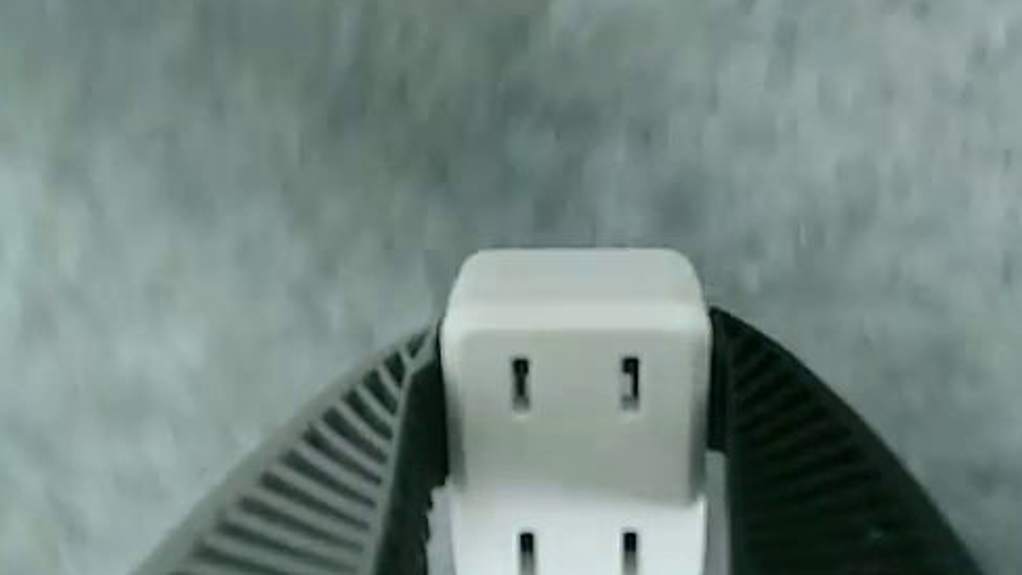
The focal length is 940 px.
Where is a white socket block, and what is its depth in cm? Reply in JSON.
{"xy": [576, 349], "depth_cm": 10.8}
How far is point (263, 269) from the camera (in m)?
0.171
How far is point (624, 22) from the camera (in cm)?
15.3
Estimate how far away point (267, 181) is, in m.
0.166
